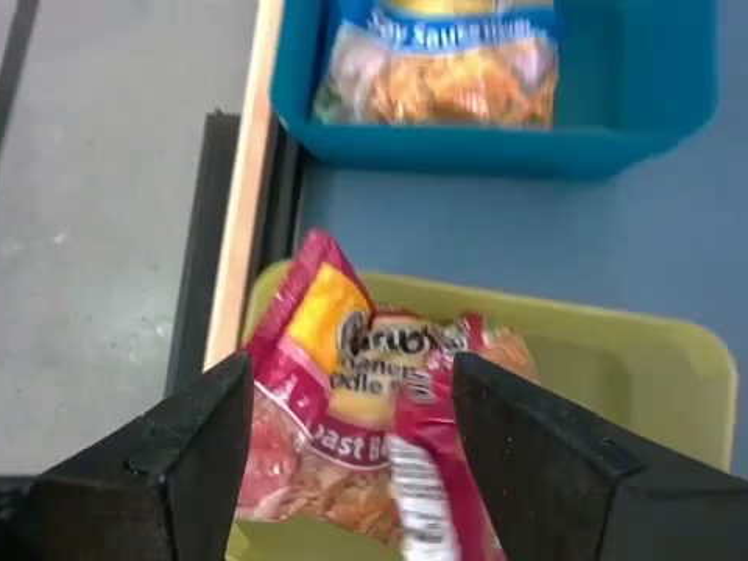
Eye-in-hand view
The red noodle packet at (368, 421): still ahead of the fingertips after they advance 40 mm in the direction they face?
yep

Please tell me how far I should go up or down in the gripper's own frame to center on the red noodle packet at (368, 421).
In the gripper's frame, the vertical correction needed to align with the red noodle packet at (368, 421) is 68 mm down.

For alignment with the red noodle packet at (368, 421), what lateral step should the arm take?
The off-center distance of the red noodle packet at (368, 421) from the gripper centerline is 14 mm right.

